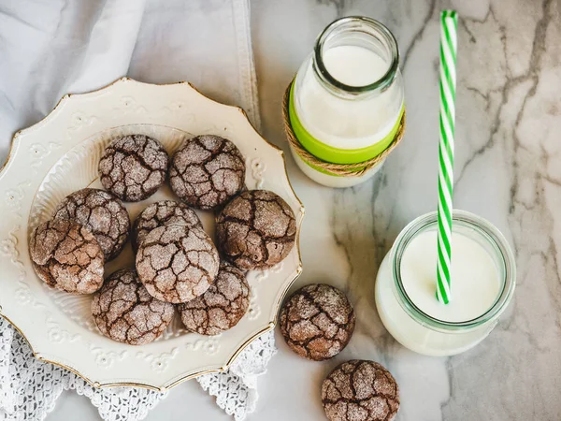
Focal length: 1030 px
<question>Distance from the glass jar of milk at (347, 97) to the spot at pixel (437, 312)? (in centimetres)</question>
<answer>13.4</answer>
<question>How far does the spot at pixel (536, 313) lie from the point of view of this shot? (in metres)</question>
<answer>0.646</answer>
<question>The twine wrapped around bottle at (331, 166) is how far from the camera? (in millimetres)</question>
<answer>601</answer>
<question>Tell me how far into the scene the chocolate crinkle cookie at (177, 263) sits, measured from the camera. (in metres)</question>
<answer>0.574</answer>
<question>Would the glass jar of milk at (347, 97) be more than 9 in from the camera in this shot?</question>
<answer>Yes.</answer>
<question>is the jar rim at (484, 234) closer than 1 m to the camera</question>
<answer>Yes.</answer>
